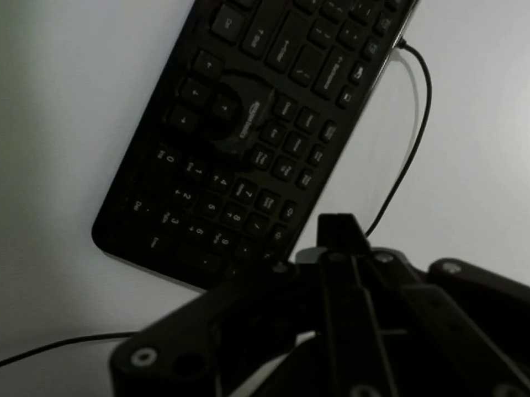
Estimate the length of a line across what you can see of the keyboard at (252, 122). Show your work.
Physical span ≈ 13.6 cm
Edges: (159, 79), (336, 161)
Apparent span = √((336 - 159)² + (161 - 79)²) = 195 px
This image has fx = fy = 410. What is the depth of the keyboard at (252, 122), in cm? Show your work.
Distance = focal length × physical span / apparent span = 410 × 13.6 / 195 = 28.6 cm
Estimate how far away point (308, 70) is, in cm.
27.7
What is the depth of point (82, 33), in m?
0.248
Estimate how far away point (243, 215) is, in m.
0.287
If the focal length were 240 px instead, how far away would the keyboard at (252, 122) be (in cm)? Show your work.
Distance = focal length × physical span / apparent span = 240 × 13.6 / 195 = 16.7 cm
